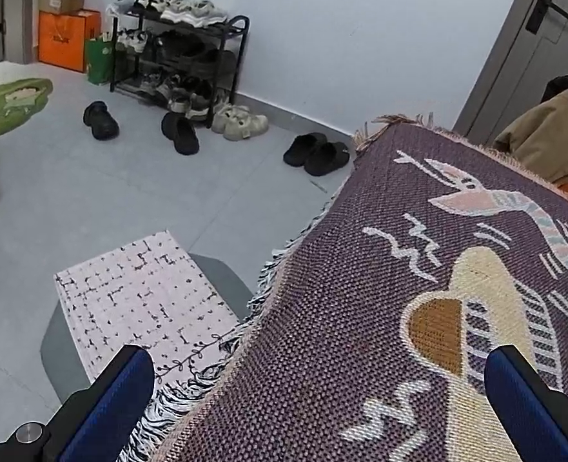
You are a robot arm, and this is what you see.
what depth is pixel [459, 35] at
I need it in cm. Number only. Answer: 135.5
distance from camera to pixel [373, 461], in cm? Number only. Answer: 17.2
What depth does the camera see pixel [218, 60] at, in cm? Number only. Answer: 158.0
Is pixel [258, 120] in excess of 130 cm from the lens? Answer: Yes
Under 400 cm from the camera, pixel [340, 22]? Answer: Yes
